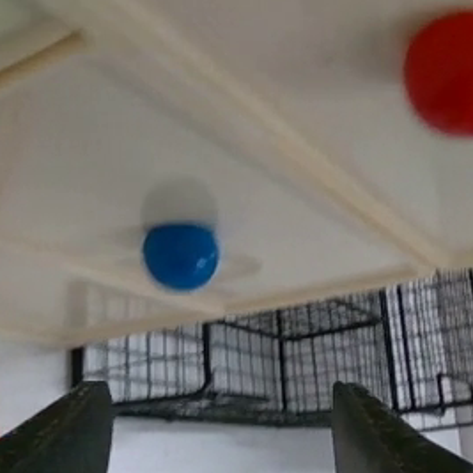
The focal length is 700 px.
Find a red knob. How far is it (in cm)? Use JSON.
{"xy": [470, 61], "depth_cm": 9.7}
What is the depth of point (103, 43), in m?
0.10
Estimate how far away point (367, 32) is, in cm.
9.8
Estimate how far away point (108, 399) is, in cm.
15.0
